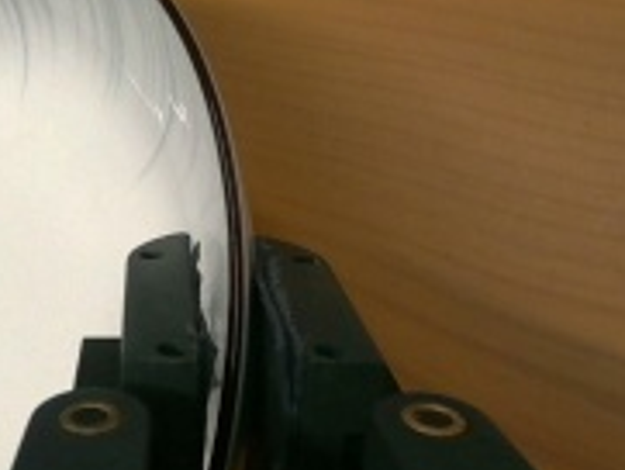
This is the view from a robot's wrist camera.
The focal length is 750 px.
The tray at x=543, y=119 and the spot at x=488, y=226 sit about 21 mm from each other.
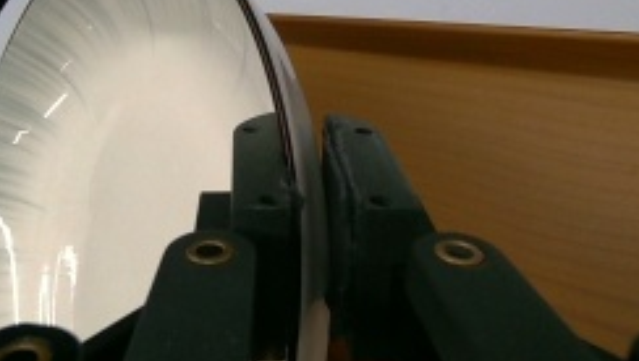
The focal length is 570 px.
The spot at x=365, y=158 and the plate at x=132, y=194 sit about 99 mm from each other.
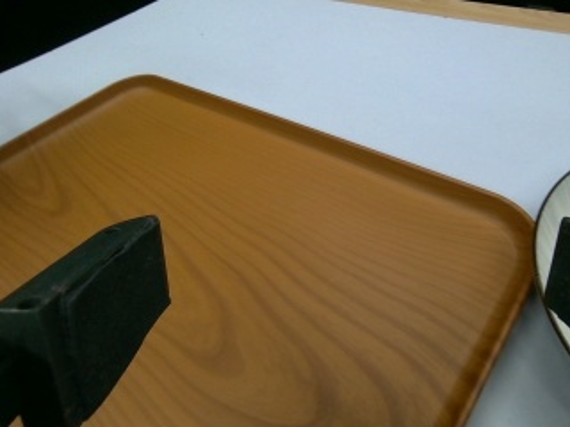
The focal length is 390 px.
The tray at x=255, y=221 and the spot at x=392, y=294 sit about 93 mm from each other.
